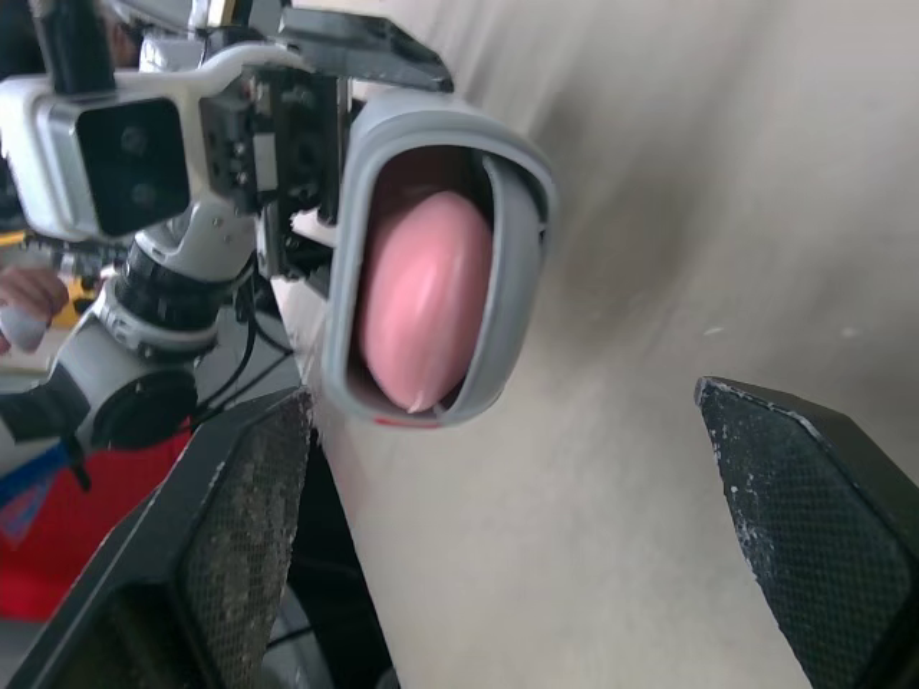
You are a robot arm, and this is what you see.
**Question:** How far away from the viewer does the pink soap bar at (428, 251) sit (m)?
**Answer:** about 0.102 meters

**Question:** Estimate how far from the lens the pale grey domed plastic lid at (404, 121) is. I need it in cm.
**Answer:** about 10.1 centimeters

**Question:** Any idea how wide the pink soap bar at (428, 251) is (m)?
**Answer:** about 0.024 meters

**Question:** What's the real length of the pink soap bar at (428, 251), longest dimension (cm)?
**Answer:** about 4.2 centimeters

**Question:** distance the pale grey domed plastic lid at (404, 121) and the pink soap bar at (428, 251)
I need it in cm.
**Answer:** about 2.4 centimeters

